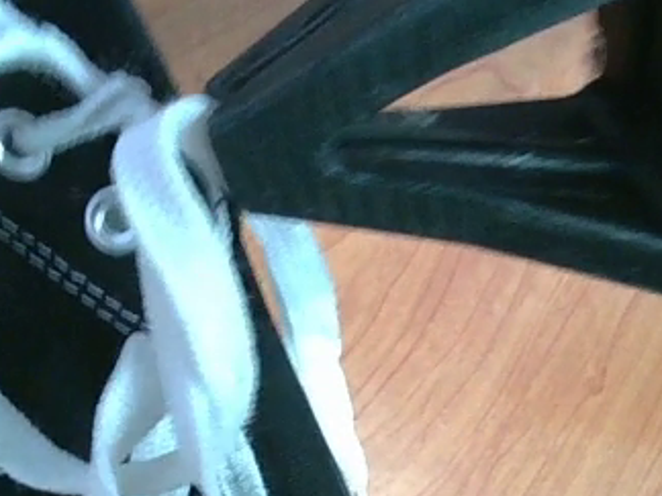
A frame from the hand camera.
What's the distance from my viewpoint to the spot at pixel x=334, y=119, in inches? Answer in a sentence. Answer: The camera is separated from the spot at pixel x=334, y=119 by 4.0 in.
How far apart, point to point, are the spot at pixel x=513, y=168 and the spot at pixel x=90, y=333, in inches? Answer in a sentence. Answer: The estimated distance from the spot at pixel x=90, y=333 to the spot at pixel x=513, y=168 is 2.7 in.
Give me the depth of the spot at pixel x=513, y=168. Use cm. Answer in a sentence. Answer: The range from the camera to the spot at pixel x=513, y=168 is 11.3 cm.
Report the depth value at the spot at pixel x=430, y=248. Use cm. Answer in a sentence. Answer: The z-distance from the camera to the spot at pixel x=430, y=248 is 22.0 cm.
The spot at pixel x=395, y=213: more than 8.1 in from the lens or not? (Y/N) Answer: N.
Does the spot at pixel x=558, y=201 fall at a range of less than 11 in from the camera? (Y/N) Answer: Y.
